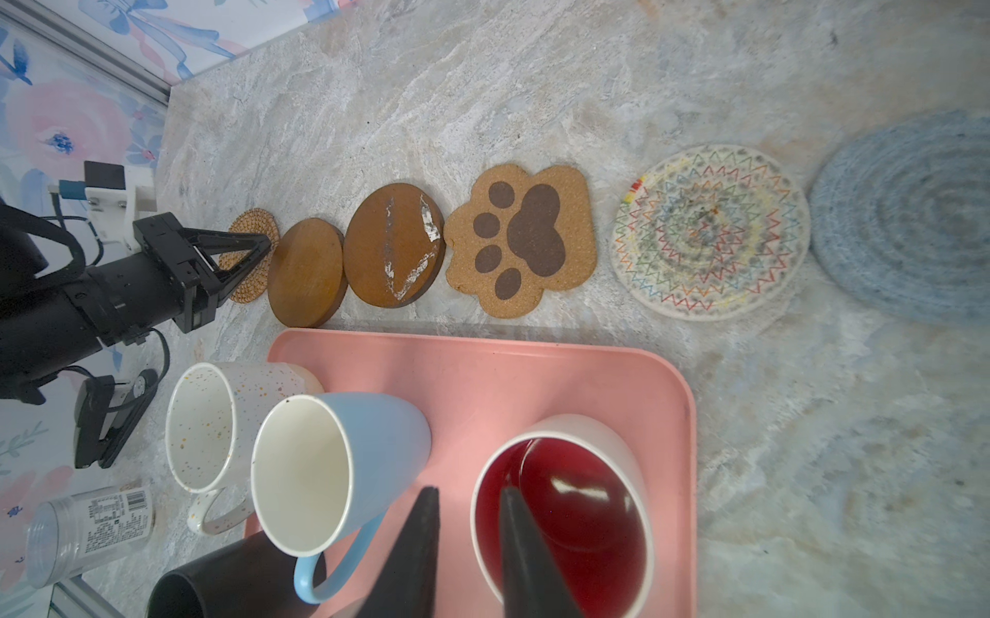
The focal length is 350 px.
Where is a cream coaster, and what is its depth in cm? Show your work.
Location: (710, 230)
Opposite edges: (710, 144), (710, 321)
Size in the image = 321 − 144 = 177 px
Physical size ≈ 10.9 cm
Depth = focal length × physical size ÷ size in the image = 350 × 10.9 ÷ 177 = 21.6 cm
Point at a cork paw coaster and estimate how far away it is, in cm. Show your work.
Location: (522, 238)
Opposite edges: (516, 165), (524, 314)
Size in the image = √((524 − 516)² + (314 − 165)²) = 149 px
Physical size ≈ 11.6 cm
Depth = focal length × physical size ÷ size in the image = 350 × 11.6 ÷ 149 = 27.2 cm
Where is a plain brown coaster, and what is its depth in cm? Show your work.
Location: (306, 273)
Opposite edges: (307, 218), (307, 327)
Size in the image = 327 − 218 = 109 px
Physical size ≈ 11.0 cm
Depth = focal length × physical size ÷ size in the image = 350 × 11.0 ÷ 109 = 35.3 cm
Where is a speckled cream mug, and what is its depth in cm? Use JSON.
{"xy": [213, 423], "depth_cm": 30.7}
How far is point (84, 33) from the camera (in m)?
0.514
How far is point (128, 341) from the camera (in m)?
0.278
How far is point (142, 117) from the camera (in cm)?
59.1
